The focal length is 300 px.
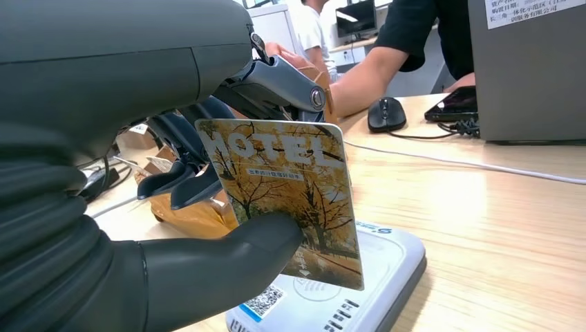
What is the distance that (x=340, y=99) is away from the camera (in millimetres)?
592
